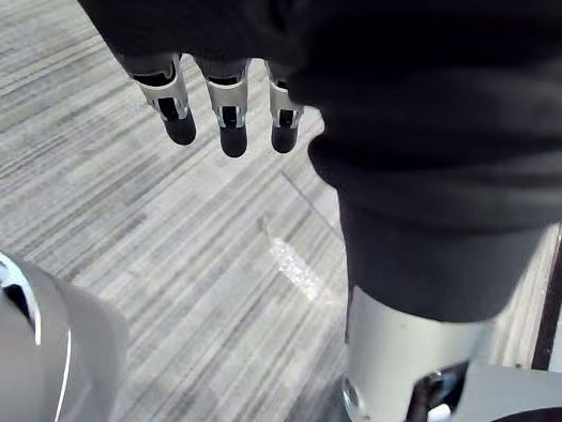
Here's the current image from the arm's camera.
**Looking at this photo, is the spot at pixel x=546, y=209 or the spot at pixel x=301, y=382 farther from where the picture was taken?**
The spot at pixel x=301, y=382

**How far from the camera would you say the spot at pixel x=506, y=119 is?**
6.2 cm

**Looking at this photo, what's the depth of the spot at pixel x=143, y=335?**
51.2 cm

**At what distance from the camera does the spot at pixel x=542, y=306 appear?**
114.0 cm

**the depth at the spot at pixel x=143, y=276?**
53.4 cm

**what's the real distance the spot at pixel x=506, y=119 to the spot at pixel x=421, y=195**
2.1 cm

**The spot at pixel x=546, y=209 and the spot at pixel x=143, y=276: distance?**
55.6 cm

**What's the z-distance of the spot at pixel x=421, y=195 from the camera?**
6.3 cm

